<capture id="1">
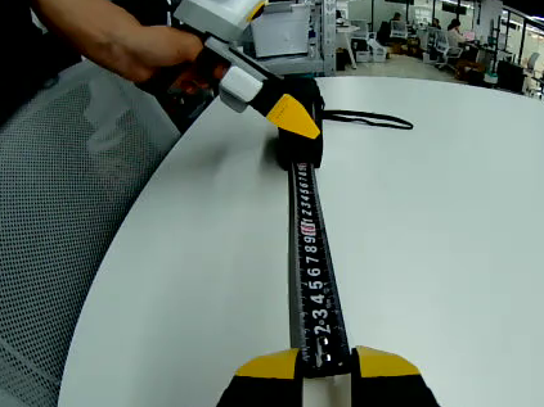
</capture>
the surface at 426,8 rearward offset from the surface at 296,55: 3.023 meters
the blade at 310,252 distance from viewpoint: 0.170 meters
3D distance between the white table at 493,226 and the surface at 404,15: 6.641 meters
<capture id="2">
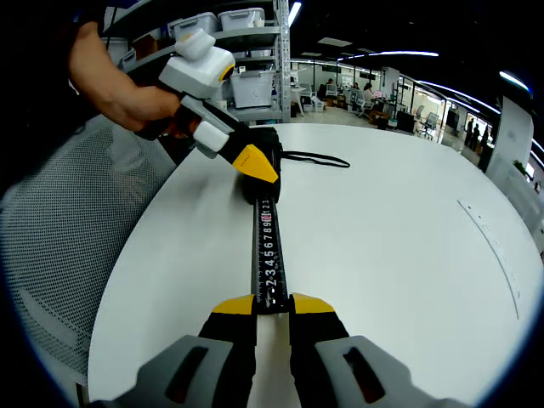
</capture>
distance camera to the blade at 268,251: 0.153 meters
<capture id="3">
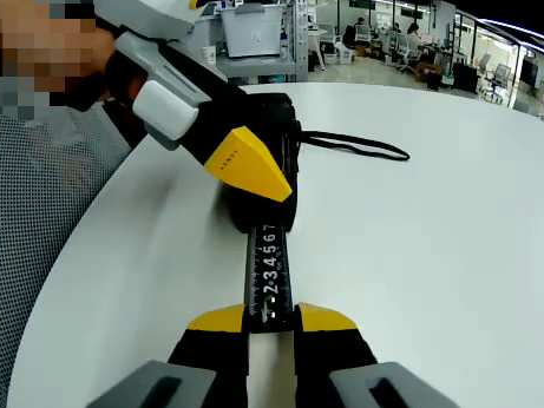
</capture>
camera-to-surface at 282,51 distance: 1.038 meters
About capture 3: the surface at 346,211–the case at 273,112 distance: 0.096 meters
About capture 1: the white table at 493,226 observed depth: 0.172 meters
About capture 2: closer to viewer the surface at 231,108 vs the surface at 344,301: the surface at 344,301
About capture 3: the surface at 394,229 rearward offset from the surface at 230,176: 0.035 meters
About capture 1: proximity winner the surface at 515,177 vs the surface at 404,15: the surface at 515,177
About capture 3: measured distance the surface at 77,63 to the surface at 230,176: 0.116 meters
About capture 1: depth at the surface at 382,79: 0.551 meters
